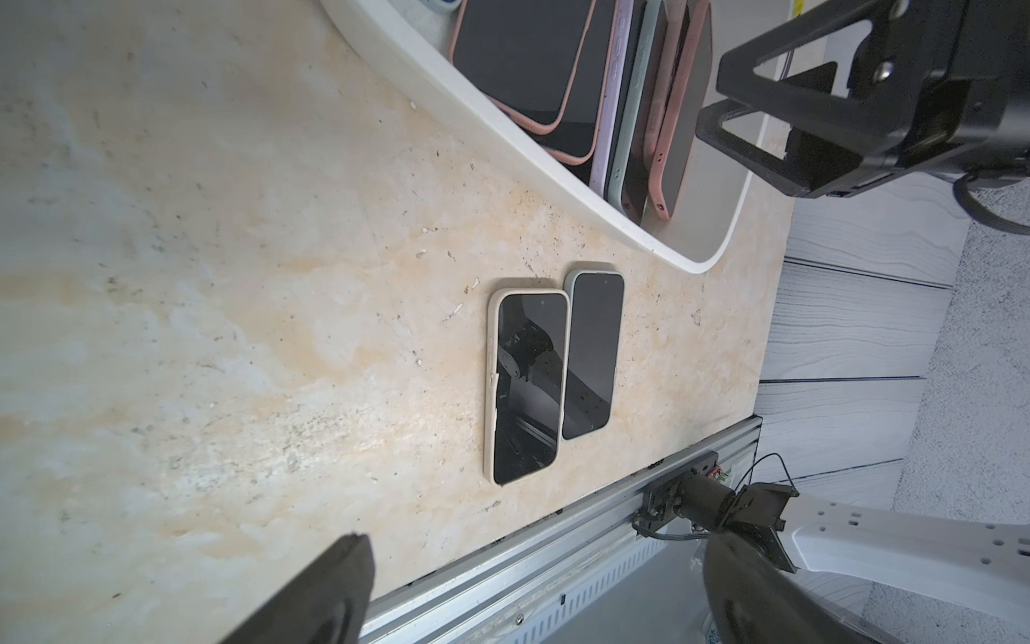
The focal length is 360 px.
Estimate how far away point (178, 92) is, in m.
0.148
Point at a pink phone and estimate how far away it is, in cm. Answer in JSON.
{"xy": [516, 43], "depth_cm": 21.8}
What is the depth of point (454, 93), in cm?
14.1
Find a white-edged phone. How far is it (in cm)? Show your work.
Pixel: (531, 314)
Opposite edges: (523, 475), (530, 288)
Size in pixels = sqrt((530 - 523)**2 + (475 - 288)**2) = 187 px
Actual size ~ 14.5 cm
Depth = focal length * actual size / size in pixels = 360 * 14.5 / 187 = 27.9 cm
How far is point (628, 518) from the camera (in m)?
0.443
